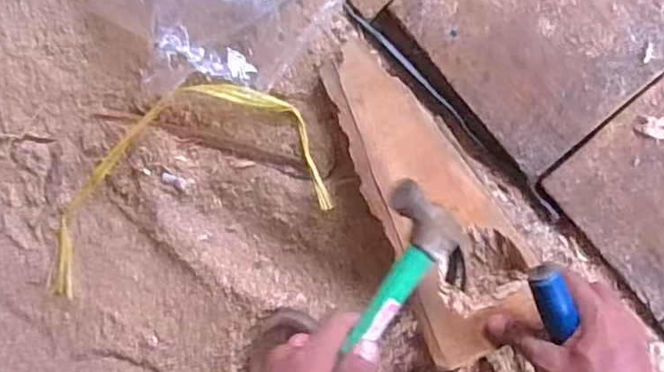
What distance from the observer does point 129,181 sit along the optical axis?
1.889 ft

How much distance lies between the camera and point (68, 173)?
1.954ft

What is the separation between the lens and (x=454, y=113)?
524 millimetres

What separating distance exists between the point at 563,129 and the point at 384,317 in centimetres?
21.8

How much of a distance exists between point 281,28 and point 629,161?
0.305m

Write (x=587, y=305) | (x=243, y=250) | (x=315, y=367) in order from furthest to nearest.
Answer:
(x=243, y=250) > (x=587, y=305) > (x=315, y=367)

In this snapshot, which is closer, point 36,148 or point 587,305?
point 587,305

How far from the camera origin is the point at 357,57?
1.701 feet

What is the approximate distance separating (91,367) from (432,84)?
422mm

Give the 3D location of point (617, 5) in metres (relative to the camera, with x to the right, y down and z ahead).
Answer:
(0.226, -0.143, 0.493)

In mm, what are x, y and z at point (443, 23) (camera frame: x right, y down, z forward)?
(91, -133, 511)

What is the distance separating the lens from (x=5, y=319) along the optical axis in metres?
0.625

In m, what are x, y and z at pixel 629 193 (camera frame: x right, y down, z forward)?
(0.241, 0.006, 0.506)

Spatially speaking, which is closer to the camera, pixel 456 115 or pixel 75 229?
pixel 456 115

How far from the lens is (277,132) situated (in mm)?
548

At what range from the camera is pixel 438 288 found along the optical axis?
496mm

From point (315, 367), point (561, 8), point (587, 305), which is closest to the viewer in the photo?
point (315, 367)

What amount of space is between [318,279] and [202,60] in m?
0.218

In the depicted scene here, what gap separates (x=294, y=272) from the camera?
580 millimetres

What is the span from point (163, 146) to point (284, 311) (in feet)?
0.606

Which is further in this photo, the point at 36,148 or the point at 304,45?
the point at 36,148

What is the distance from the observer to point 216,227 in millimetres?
580

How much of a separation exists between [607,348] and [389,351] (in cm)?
20.6
